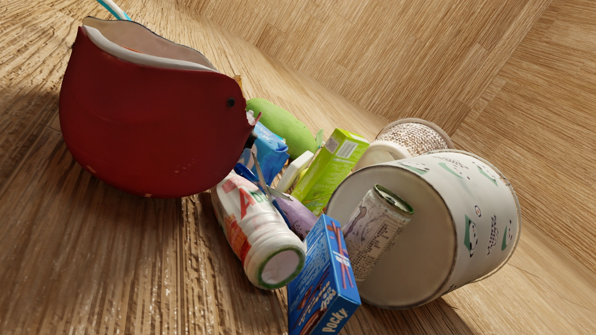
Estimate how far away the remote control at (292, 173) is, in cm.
78.4
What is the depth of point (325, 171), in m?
0.66
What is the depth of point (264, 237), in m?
0.48
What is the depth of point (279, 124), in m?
0.85
